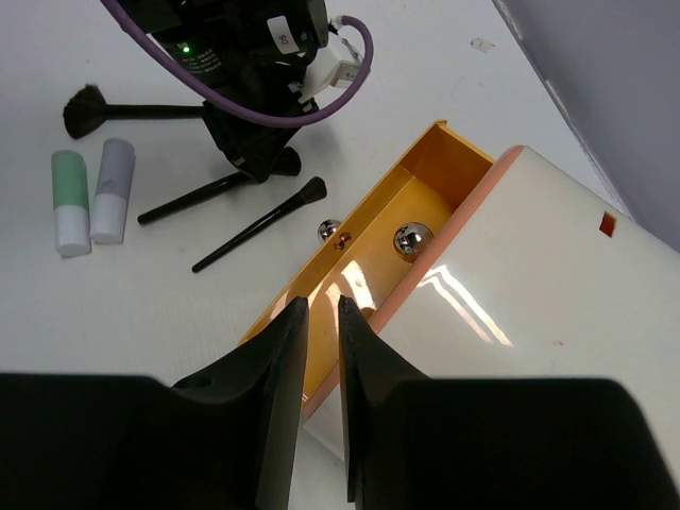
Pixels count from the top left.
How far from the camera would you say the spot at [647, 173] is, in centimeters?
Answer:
~47.3 centimeters
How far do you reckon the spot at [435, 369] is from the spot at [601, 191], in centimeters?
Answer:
~44.1 centimeters
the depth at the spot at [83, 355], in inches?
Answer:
~15.9 inches
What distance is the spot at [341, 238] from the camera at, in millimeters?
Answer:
~303 millimeters
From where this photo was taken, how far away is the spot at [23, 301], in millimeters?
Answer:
~420 millimeters
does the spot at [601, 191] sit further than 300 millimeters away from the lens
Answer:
yes
